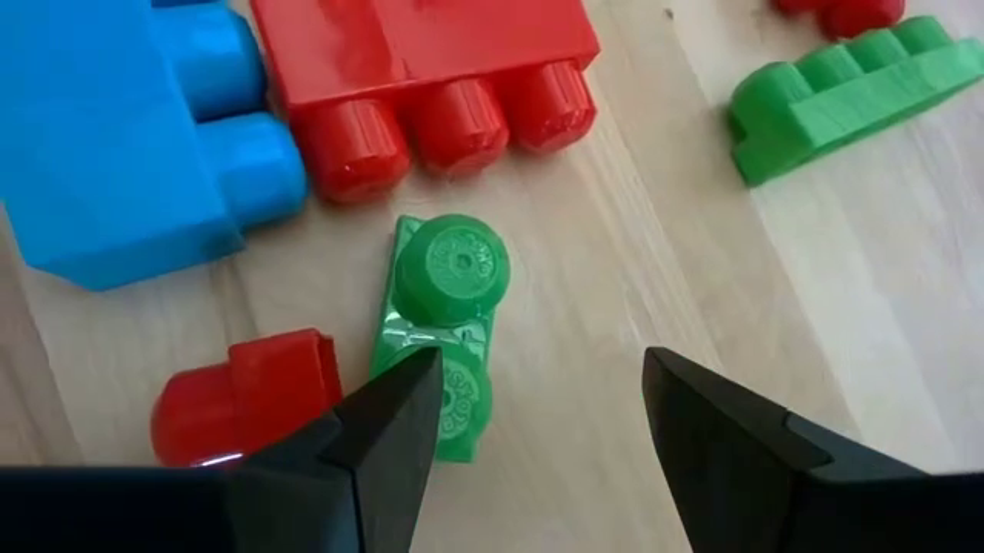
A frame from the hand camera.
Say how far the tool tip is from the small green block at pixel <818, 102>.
15.2 cm
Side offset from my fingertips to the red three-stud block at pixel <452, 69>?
Left by 2.2 cm
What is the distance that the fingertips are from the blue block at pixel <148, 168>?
9.6 cm
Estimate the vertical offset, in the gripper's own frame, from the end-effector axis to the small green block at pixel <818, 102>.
Up by 5.3 cm
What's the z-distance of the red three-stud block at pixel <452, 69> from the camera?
13.5 cm
